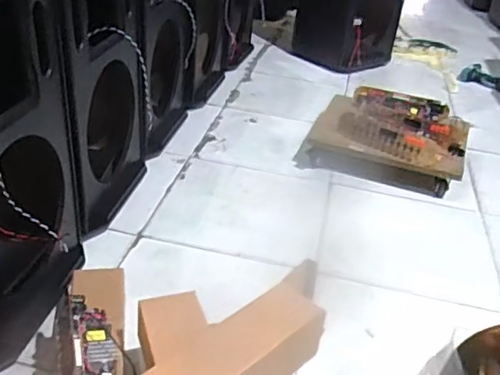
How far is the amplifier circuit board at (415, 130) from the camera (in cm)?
159.2
